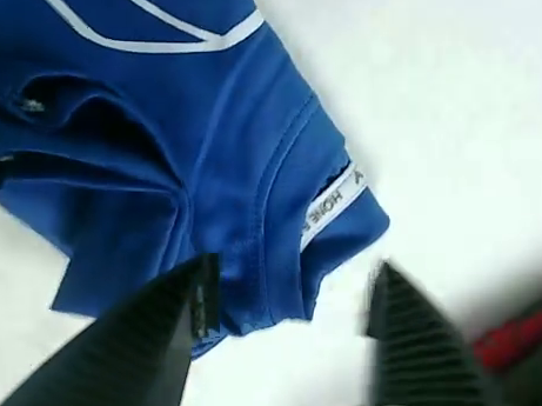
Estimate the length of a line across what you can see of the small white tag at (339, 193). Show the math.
True size ≈ 3.2 cm
Endpoints: (301, 236), (361, 171)
Apparent size = √((361 - 301)² + (236 - 171)²) = 88 px
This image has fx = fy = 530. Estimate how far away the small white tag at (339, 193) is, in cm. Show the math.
Depth = focal length × true size / apparent size = 530 × 3.2 / 88 = 19.3 cm
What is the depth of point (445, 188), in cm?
21.4
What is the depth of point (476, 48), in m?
0.197
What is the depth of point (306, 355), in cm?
23.4
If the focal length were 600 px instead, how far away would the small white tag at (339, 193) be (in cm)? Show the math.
Depth = focal length × true size / apparent size = 600 × 3.2 / 88 = 21.8 cm
